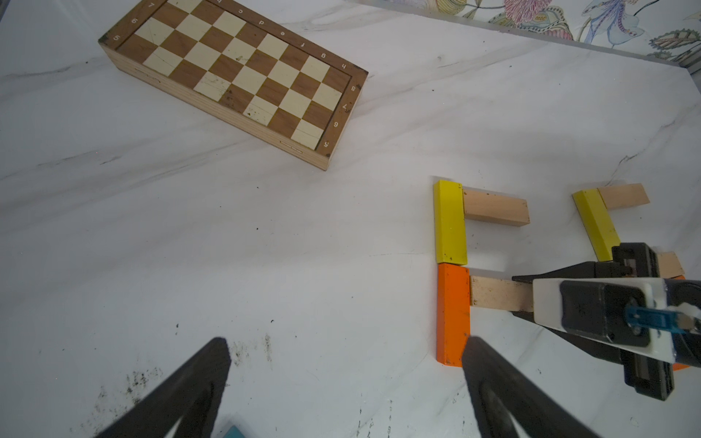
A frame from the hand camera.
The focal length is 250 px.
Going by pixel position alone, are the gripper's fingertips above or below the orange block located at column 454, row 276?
Below
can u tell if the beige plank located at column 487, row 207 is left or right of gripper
Right
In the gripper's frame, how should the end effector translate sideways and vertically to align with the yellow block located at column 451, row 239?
Right 11.2 centimeters, down 5.5 centimeters
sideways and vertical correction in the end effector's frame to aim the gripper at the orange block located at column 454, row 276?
Right 11.0 centimeters, down 8.0 centimeters
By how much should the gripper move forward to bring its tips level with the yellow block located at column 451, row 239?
About 16.2 centimeters
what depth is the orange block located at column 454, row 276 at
About 25.4 centimeters
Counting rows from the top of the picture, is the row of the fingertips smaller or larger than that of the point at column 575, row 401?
Smaller
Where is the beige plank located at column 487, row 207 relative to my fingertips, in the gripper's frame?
Right 16.4 centimeters, down 3.6 centimeters, forward 19.7 centimeters
